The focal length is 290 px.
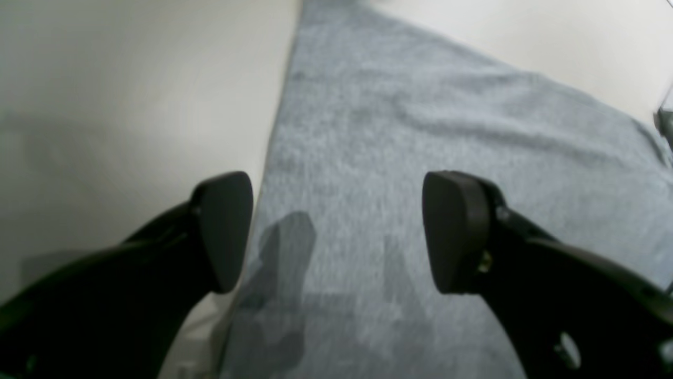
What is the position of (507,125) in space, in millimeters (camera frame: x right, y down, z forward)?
(146, -59, 252)

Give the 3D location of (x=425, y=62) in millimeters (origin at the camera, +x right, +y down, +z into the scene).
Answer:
(69, -107, 236)

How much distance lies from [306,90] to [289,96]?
0.52 inches

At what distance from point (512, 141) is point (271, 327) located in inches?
9.75

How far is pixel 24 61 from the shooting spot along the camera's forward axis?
16.7 cm

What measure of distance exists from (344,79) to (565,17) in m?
0.25

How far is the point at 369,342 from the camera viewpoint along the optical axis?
20.4 cm

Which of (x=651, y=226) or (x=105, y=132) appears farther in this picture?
(x=651, y=226)

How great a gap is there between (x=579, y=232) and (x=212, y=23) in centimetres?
35.4

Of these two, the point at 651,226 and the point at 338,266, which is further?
the point at 651,226

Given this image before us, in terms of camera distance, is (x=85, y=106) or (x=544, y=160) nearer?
(x=85, y=106)

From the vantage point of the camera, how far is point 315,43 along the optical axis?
21.1cm

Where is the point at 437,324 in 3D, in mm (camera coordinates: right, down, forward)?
(73, 101, 218)

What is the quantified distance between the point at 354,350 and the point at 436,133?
17.6 cm

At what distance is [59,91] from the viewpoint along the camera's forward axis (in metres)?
0.17

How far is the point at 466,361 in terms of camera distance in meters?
0.22

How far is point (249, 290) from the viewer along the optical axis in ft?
0.61

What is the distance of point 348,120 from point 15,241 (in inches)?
8.45

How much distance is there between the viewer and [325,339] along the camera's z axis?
0.20 meters

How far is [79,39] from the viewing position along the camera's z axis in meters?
0.17

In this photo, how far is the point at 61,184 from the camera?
166 mm
